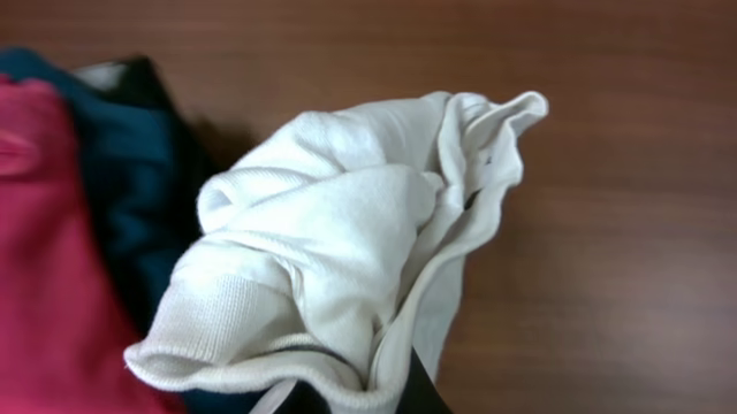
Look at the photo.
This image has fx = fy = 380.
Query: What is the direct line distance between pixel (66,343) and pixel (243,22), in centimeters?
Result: 31.0 centimeters
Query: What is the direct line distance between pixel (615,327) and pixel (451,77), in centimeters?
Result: 25.3 centimeters
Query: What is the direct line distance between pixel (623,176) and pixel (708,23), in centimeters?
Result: 19.3 centimeters
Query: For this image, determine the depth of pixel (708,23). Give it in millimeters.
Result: 365 millimeters
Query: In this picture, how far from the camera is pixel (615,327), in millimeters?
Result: 297 millimeters
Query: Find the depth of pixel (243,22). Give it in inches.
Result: 14.1 inches
